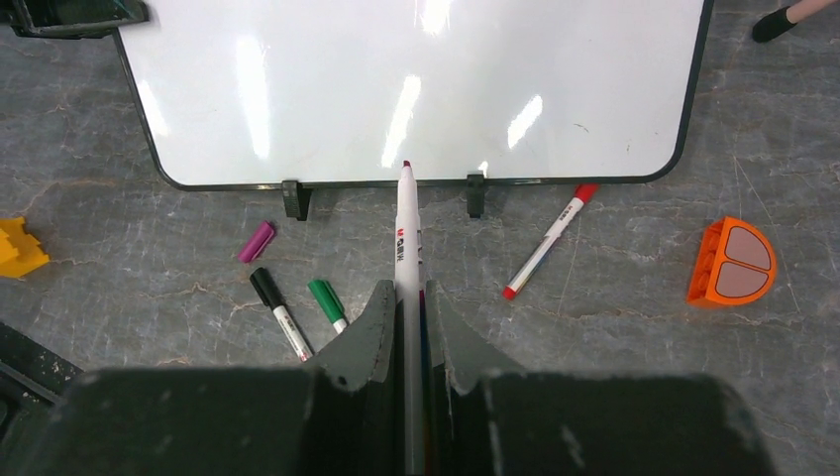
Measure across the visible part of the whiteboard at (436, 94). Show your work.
Real size ≈ 40.4 cm
Edges: (135, 94), (692, 94)
Size in pixels = 692 − 135 = 557 px
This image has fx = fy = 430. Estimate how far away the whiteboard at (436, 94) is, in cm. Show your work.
Depth = focal length × real size / size in pixels = 430 × 40.4 / 557 = 31.2 cm
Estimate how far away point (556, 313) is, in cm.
33.6
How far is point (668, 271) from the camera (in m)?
0.331
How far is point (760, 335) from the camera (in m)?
0.310
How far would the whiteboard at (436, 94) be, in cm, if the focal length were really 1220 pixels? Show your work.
Depth = focal length × real size / size in pixels = 1220 × 40.4 / 557 = 88.5 cm
